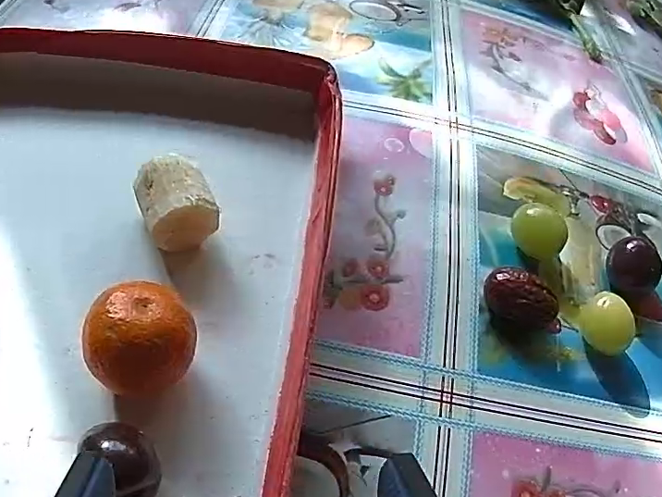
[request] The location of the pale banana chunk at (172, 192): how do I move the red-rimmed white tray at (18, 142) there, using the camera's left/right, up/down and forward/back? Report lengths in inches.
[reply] right 3.2 inches, down 1.5 inches, back 1.9 inches
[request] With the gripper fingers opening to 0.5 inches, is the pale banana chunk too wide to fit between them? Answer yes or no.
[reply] yes
